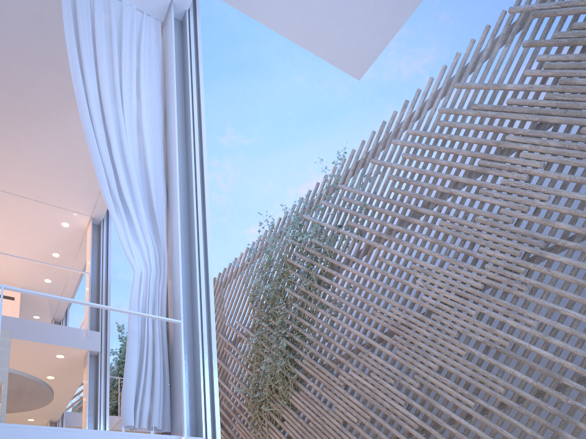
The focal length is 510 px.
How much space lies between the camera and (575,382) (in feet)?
8.42

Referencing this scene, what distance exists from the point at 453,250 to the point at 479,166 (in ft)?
5.13

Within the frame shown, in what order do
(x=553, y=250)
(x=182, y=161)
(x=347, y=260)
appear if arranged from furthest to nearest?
(x=347, y=260)
(x=553, y=250)
(x=182, y=161)

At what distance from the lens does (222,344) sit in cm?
568

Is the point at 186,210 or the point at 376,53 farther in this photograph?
the point at 376,53

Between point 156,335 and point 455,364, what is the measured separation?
188cm

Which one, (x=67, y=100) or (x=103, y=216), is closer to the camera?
(x=67, y=100)

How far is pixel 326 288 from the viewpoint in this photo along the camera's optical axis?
14.5ft

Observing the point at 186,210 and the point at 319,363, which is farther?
the point at 319,363

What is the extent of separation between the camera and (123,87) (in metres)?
2.90

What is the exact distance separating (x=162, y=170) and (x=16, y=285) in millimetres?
3246

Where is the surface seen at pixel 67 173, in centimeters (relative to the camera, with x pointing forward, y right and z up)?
(409, -163, 30)

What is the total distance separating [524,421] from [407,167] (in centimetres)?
212

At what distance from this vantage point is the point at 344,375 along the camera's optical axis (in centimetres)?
379

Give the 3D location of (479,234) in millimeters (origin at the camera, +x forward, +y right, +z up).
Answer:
(3352, 1149, -95)

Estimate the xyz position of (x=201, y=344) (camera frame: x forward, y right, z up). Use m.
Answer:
(2.15, -0.39, -0.50)

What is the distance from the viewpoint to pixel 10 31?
3.32m

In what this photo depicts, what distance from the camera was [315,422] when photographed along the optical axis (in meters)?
3.84

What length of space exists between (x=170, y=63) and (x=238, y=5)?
27.8 inches

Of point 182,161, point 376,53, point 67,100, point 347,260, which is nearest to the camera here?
point 182,161

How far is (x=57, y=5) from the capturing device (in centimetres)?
325

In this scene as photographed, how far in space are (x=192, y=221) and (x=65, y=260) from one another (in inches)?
112

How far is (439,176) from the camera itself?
3.82 meters
